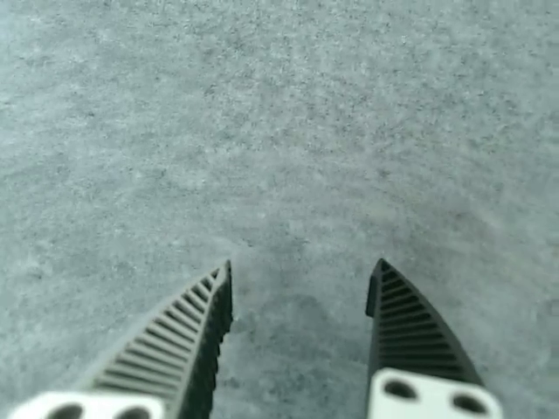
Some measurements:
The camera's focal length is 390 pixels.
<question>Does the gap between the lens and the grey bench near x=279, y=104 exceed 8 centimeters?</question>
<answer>yes</answer>
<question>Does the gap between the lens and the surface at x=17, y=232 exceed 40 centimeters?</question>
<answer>no</answer>
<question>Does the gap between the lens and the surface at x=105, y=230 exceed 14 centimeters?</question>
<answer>yes</answer>
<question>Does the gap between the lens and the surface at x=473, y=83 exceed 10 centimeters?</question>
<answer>yes</answer>
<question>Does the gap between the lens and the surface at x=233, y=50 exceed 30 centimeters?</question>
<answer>no</answer>
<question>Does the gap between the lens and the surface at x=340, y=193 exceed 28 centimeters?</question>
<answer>no</answer>
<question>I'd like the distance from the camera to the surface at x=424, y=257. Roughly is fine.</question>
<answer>18 centimeters</answer>
